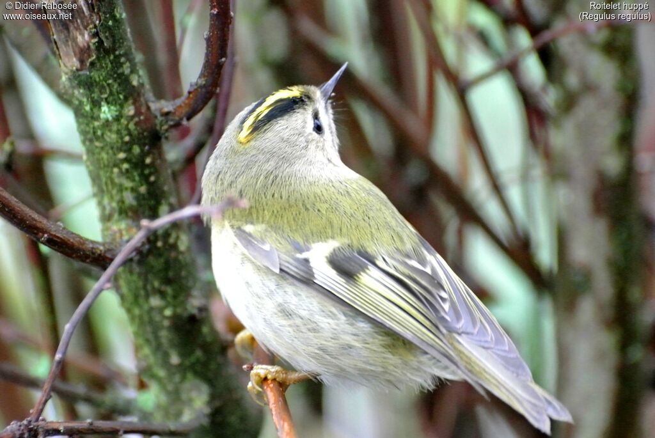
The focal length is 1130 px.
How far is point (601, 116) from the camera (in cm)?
31.9
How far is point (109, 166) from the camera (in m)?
0.261
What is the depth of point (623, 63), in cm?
31.6
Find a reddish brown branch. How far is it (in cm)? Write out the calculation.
Pixel: (107, 281)
Opposite edges: (29, 419), (229, 199)
Size in the image = sqrt((229 - 29)**2 + (419 - 199)**2) = 297 px
True size ~ 5.6 cm
Distance = focal length * true size / size in the image = 1130 * 5.6 / 297 = 21.3 cm
